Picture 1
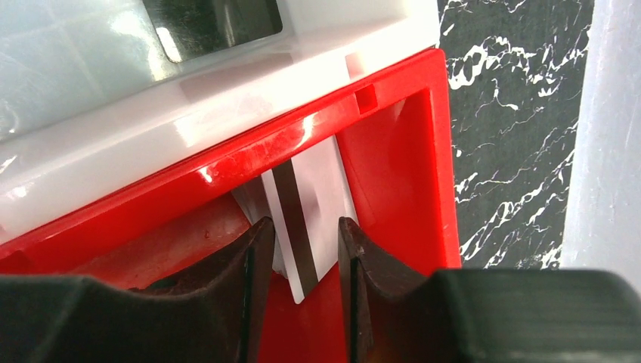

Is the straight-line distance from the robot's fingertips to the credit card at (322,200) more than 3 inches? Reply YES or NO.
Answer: NO
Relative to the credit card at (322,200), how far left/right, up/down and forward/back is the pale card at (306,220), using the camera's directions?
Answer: left: 0.3 inches, down: 0.4 inches and back: 0.2 inches
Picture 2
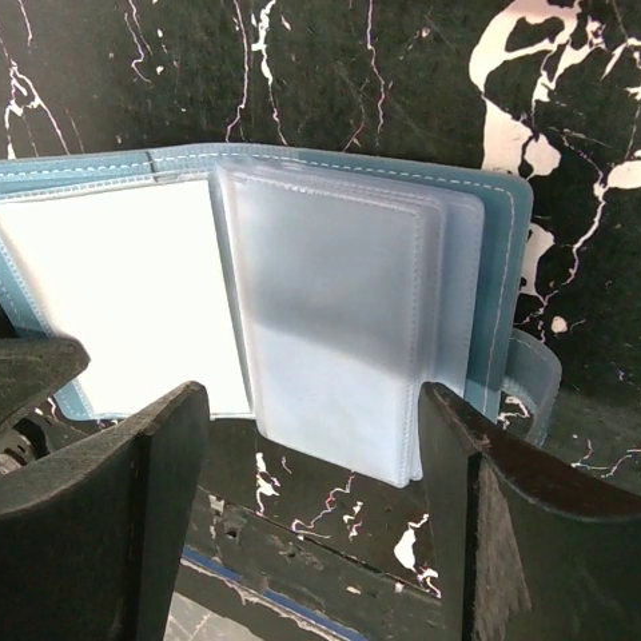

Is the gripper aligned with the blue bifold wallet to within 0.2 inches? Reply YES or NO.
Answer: NO
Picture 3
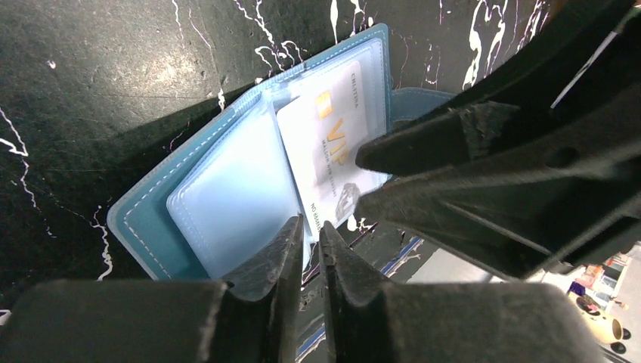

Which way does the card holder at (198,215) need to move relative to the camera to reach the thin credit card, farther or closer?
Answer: farther
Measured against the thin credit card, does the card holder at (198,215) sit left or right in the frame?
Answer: left
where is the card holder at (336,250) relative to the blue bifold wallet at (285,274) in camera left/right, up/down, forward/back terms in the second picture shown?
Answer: right: 0.5 inches, up: 0.2 inches and back: 0.5 inches
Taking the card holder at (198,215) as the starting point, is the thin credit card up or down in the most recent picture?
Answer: up
